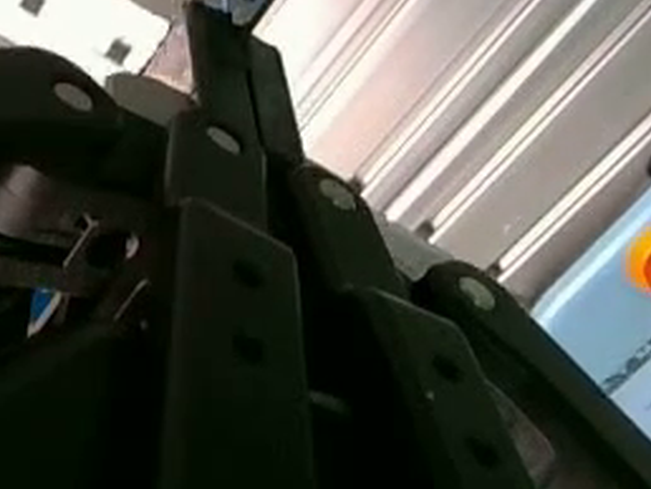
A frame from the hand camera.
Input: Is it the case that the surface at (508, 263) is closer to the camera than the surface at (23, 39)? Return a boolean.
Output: false
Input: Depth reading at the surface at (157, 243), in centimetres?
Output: 10.0 centimetres
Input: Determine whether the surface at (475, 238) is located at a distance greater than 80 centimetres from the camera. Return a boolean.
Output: false
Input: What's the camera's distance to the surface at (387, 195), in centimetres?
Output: 44.8 centimetres
